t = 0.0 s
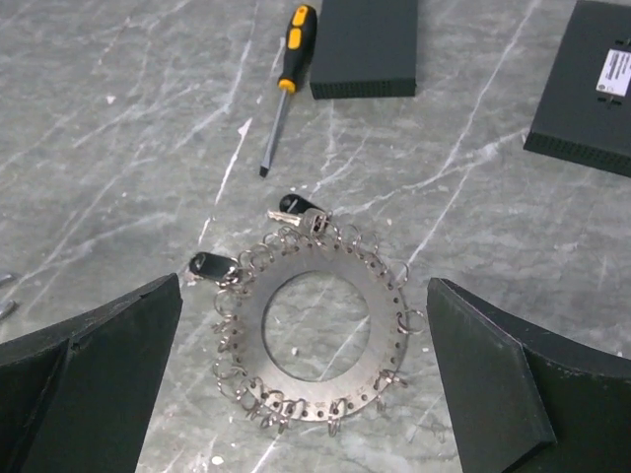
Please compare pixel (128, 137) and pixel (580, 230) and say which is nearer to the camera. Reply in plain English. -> Looking at pixel (128, 137) and pixel (580, 230), what sits nearer the lens is pixel (580, 230).
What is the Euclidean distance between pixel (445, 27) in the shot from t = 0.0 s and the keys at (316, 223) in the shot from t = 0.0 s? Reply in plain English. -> The straight-line distance between pixel (445, 27) in the shot from t = 0.0 s and the keys at (316, 223) in the shot from t = 0.0 s is 25.3 cm.
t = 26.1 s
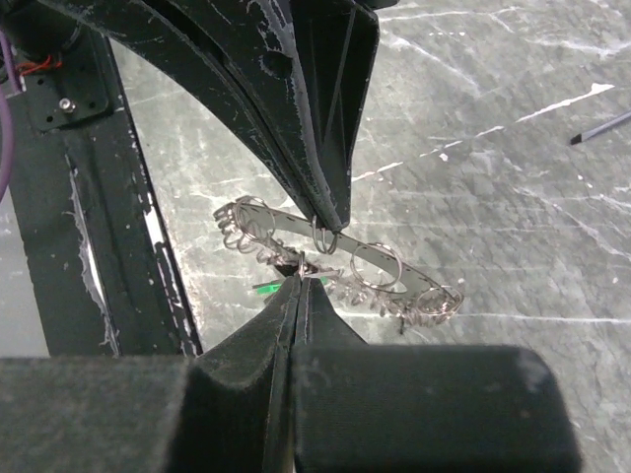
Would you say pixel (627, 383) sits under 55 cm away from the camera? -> Yes.
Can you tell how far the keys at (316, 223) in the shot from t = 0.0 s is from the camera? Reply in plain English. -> The camera is separated from the keys at (316, 223) in the shot from t = 0.0 s by 37.1 cm.
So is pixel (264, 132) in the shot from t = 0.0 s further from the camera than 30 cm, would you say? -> Yes.
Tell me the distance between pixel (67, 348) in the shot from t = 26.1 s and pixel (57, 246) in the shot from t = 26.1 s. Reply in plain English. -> Measured in 3D, the distance from pixel (67, 348) in the shot from t = 26.1 s to pixel (57, 246) in the shot from t = 26.1 s is 8.8 cm.
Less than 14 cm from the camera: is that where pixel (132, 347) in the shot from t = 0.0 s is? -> Yes.
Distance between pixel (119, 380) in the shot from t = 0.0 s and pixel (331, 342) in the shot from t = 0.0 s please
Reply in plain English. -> The segment joining pixel (119, 380) in the shot from t = 0.0 s and pixel (331, 342) in the shot from t = 0.0 s has a length of 23.8 cm.
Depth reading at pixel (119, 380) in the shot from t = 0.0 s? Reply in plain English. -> Seen from the camera, pixel (119, 380) in the shot from t = 0.0 s lies at a depth of 10.5 cm.
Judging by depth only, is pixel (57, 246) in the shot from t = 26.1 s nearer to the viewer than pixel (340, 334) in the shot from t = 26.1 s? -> No.
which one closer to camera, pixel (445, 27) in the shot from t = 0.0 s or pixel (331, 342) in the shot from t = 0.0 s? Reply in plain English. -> Looking at pixel (445, 27) in the shot from t = 0.0 s and pixel (331, 342) in the shot from t = 0.0 s, what sits nearer the lens is pixel (331, 342) in the shot from t = 0.0 s.
